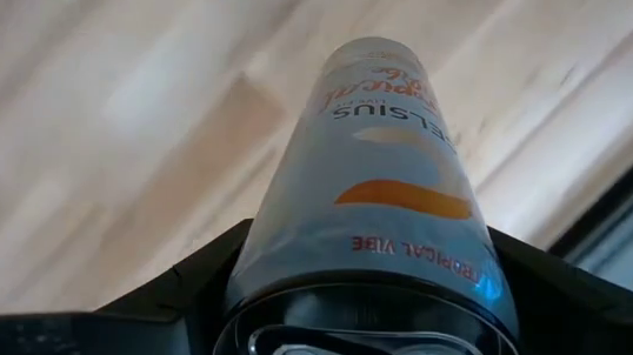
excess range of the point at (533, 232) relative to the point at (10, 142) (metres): 0.090
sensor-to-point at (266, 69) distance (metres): 0.226
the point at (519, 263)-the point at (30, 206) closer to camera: point at (519, 263)
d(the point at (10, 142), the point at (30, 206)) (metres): 0.039
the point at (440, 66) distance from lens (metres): 0.244
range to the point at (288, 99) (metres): 0.235
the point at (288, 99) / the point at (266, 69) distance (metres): 0.022
